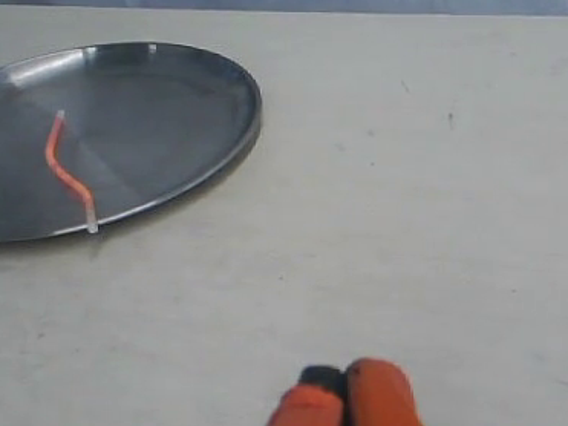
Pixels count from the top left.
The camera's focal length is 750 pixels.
[request] How far off is the spot at (412, 157) from the plate near (170, 98)?
[reply] approx. 20.2 cm
[request] Can you see the stick? Write 1 for yes and 0 for no.
[reply] 1
